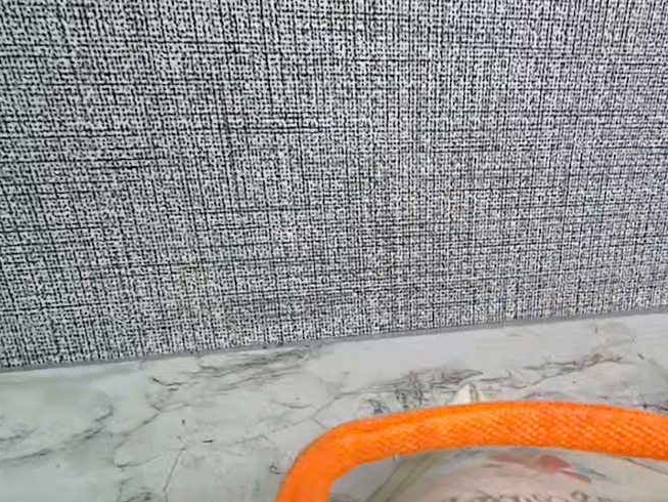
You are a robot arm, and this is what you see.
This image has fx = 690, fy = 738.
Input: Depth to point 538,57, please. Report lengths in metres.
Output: About 0.595 metres
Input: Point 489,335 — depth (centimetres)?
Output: About 64.3 centimetres
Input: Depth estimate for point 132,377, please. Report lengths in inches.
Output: About 24.6 inches
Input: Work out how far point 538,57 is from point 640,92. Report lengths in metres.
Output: About 0.107 metres
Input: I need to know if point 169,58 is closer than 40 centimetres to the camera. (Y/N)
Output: N
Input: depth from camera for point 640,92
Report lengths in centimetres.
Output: About 61.2 centimetres
